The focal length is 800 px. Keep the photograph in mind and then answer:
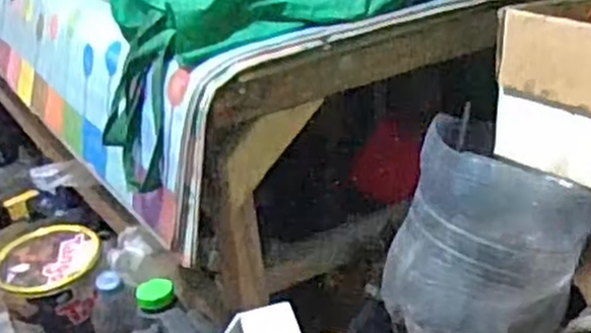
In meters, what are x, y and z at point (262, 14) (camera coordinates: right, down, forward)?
(-0.039, -0.185, 0.991)

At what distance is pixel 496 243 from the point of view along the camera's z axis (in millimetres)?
933

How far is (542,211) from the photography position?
36.63 inches

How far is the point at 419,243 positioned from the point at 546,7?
1.151 feet

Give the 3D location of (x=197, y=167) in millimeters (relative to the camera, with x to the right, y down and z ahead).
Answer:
(-111, 1, 934)

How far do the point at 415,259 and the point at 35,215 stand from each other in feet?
3.58

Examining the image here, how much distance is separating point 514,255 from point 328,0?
386mm

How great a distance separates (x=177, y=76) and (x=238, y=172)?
13.2cm

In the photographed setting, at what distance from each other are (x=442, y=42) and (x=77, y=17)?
1.833 ft

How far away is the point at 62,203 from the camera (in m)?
1.80

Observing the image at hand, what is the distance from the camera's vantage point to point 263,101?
0.94 m

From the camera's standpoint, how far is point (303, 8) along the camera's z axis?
0.99 meters

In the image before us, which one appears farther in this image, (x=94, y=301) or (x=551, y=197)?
(x=94, y=301)

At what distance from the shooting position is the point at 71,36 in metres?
1.24

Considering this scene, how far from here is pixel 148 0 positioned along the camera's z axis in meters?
1.05

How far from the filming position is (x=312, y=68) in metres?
0.95

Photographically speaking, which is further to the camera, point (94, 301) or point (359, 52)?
point (94, 301)

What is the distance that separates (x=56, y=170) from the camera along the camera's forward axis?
1.53 m

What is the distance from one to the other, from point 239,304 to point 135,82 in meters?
0.31

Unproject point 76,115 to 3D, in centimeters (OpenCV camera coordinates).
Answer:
(-32.6, -7.6, 124.6)

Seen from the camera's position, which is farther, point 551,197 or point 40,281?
point 40,281
